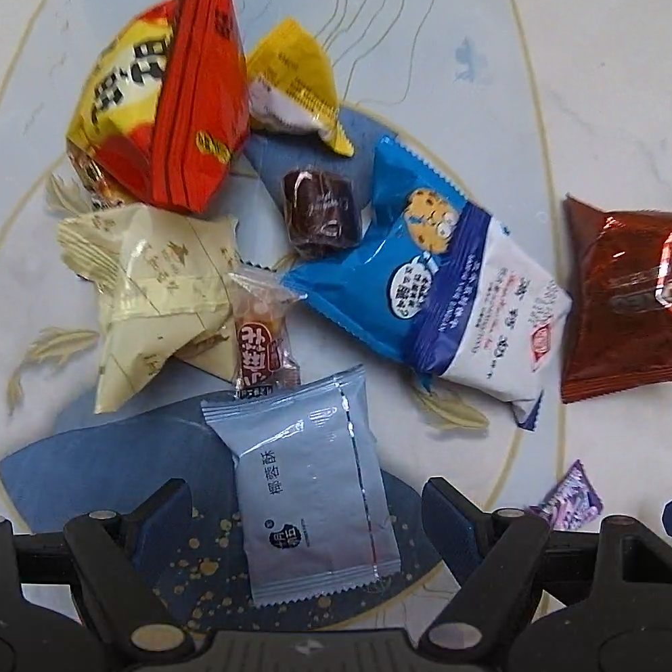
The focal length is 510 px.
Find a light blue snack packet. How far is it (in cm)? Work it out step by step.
Pixel: (310, 485)
Edges: (238, 504), (380, 471)
Apparent span = √((380 − 238)² + (504 − 471)²) = 146 px
Actual span ≈ 5.5 cm
Distance = focal length × actual span / apparent span = 510 × 5.5 / 146 = 19.2 cm
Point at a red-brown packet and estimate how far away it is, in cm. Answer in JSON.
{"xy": [634, 327], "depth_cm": 18.1}
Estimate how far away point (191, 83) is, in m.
0.14
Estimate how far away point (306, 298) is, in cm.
17.7
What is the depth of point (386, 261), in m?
0.17
